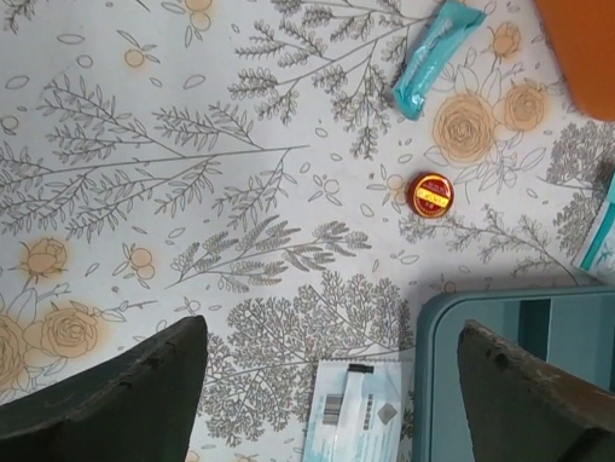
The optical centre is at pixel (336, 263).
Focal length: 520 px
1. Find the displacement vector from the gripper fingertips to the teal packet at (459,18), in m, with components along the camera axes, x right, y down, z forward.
(0.070, -0.152, 0.133)
